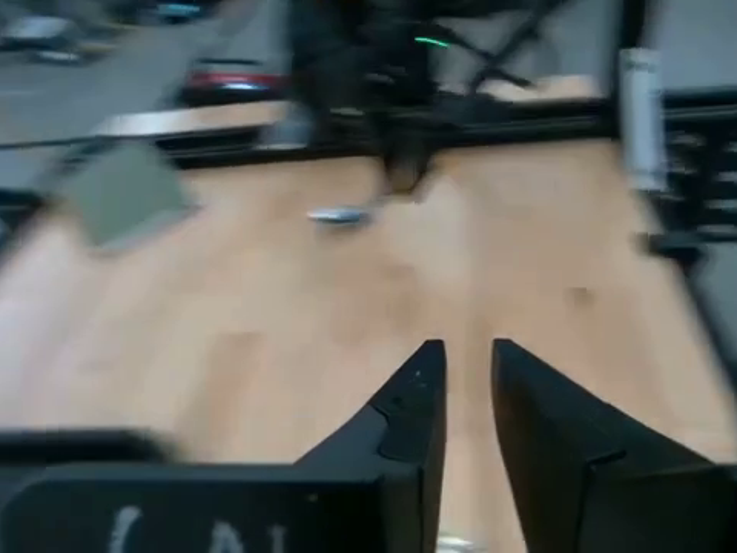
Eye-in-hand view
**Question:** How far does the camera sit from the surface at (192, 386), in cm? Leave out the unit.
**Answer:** 44.2

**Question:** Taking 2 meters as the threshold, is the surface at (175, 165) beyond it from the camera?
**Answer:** nope

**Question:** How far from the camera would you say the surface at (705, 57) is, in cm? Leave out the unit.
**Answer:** 238.4

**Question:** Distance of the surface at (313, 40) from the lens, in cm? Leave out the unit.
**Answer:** 53.1

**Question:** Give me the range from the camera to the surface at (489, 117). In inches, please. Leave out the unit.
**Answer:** 25.2

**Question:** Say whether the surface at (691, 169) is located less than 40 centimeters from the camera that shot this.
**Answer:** nope

